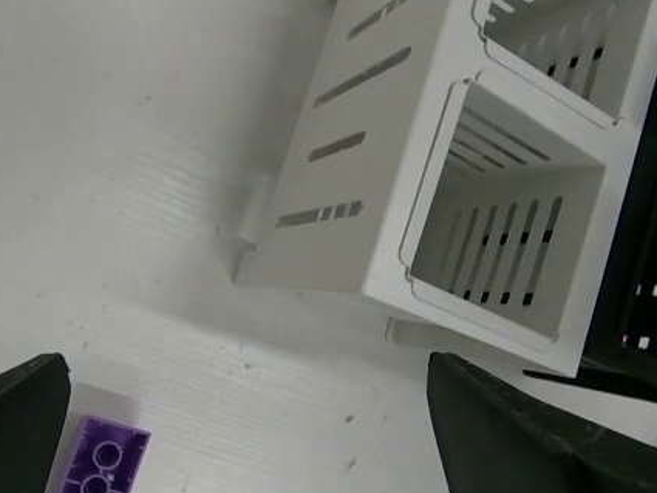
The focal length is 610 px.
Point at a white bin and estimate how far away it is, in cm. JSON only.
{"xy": [456, 172], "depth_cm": 30.0}
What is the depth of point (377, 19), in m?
0.261
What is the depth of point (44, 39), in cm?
28.2
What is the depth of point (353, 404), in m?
0.351
